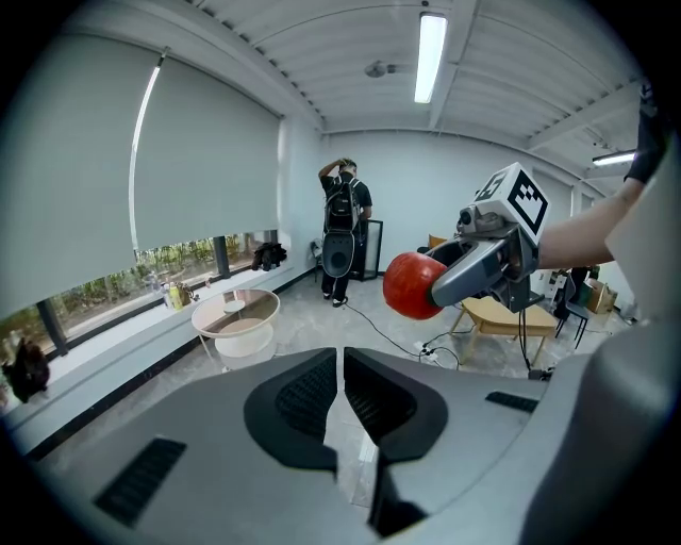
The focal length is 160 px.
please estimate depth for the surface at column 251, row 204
73.6 inches.
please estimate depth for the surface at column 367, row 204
66.7 inches.
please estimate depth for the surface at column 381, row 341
60.2 inches.
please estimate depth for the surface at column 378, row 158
105.1 inches.
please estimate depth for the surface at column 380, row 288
107.6 inches.
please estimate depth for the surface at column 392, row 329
67.2 inches.
